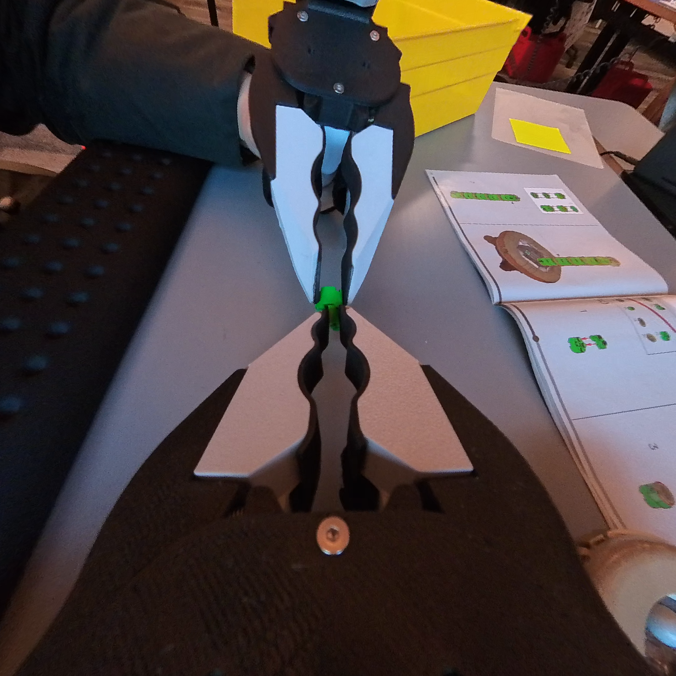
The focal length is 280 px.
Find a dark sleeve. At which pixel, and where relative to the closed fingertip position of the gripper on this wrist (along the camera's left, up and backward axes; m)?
[128, 80], offset (0.161, 0.187, -0.067)

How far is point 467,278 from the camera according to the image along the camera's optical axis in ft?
0.793

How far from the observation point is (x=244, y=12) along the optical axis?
31.4 centimetres

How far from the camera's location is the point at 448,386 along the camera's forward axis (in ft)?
0.287

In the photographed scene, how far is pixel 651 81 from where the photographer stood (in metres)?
3.019

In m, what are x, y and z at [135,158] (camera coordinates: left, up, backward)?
(0.173, 0.153, -0.242)

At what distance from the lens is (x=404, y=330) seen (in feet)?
0.675

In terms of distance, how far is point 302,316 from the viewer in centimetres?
20.1

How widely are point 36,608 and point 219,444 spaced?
12.8cm

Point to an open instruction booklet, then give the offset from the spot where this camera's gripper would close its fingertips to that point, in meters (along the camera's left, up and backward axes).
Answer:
(585, 329), offset (-0.183, -0.007, -0.055)

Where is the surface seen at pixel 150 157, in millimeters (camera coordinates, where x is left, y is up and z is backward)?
(163, 157, -246)

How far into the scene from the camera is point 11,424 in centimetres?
12.7

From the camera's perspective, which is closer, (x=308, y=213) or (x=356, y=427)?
(x=356, y=427)

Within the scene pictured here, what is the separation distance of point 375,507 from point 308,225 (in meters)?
0.149

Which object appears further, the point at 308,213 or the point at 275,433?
the point at 308,213

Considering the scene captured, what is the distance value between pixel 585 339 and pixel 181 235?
1.037ft

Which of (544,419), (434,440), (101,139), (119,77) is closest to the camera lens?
(434,440)

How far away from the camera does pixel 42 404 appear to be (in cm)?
13.4

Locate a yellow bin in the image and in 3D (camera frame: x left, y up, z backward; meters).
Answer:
[450,66], at (-0.121, 0.293, -0.305)

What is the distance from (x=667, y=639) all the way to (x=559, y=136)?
0.568 m
